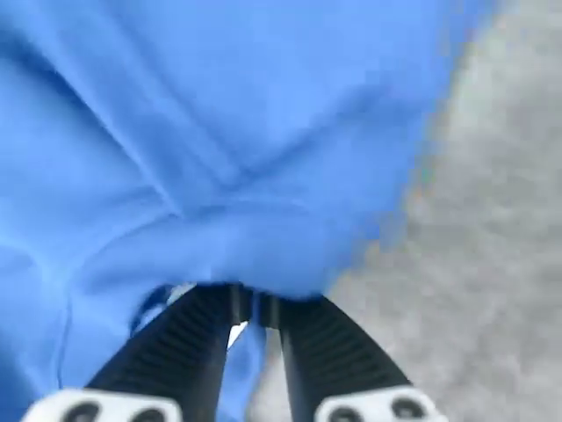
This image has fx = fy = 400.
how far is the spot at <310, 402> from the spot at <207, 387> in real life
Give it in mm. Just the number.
25
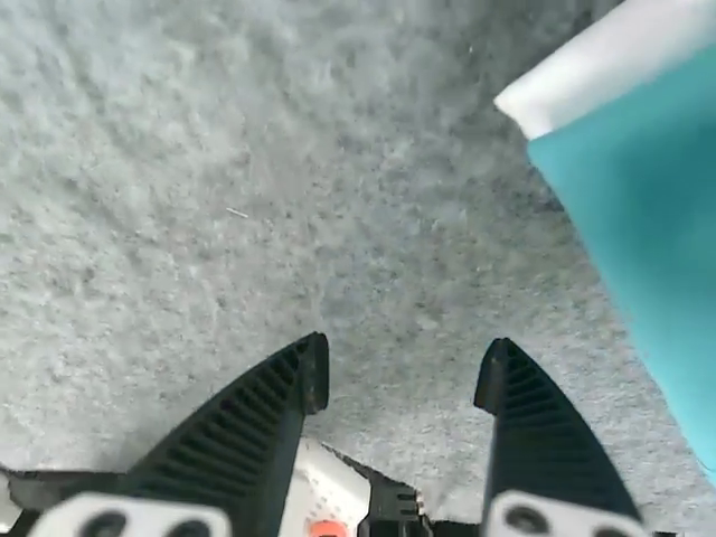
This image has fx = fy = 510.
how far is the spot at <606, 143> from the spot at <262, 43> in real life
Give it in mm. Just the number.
89
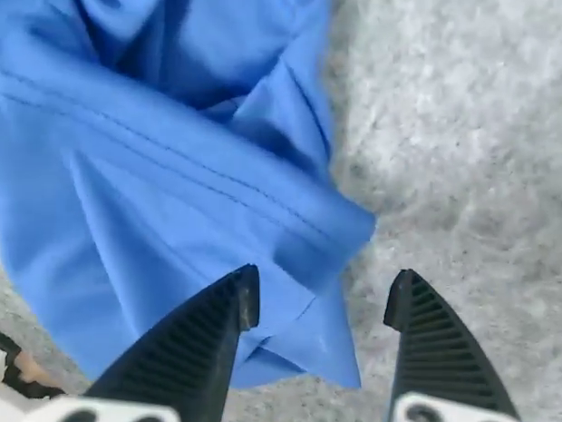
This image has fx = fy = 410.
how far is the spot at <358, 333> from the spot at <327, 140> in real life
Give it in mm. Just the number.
96
